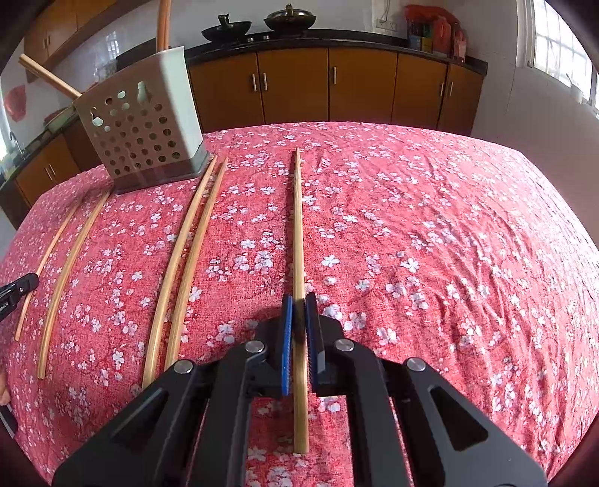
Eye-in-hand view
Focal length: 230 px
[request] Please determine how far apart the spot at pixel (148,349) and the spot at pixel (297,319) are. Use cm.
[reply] About 9 centimeters
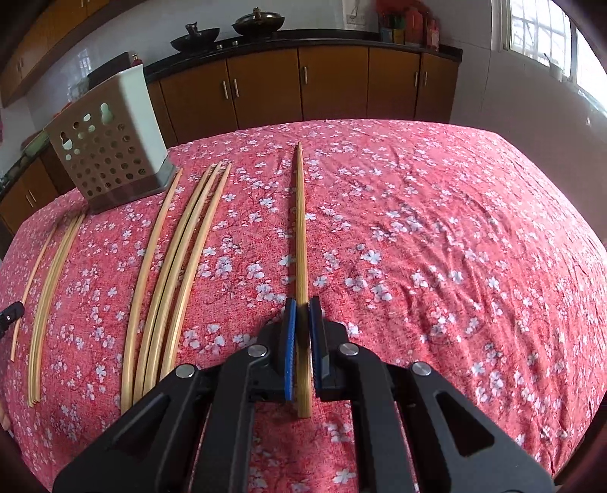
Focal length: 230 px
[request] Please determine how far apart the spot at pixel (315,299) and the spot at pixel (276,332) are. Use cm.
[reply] About 3 centimeters
